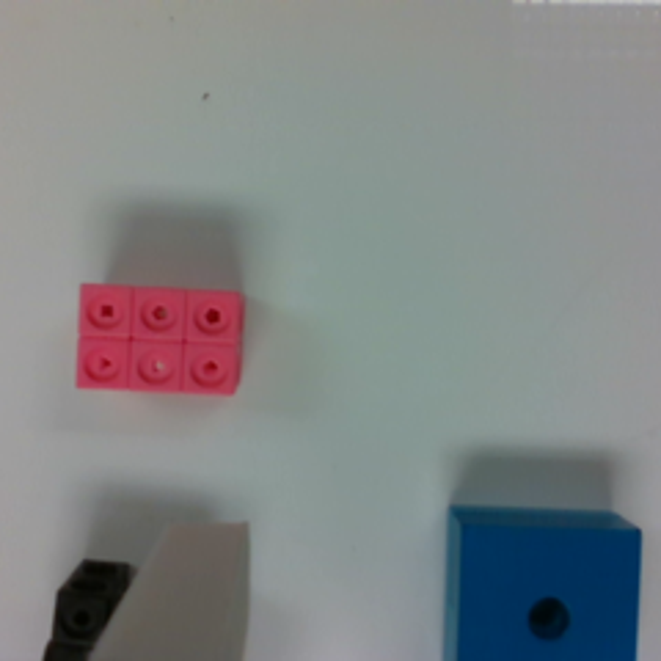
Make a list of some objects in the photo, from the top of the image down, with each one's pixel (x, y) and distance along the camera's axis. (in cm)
pink toy brick: [106, 309]; 31.3 cm
pink toy brick: [158, 312]; 31.4 cm
pink toy brick: [216, 318]; 31.5 cm
pink toy brick: [152, 364]; 31.3 cm
pink toy brick: [103, 364]; 31.4 cm
pink toy brick: [213, 370]; 31.5 cm
blue cube block: [524, 585]; 31.3 cm

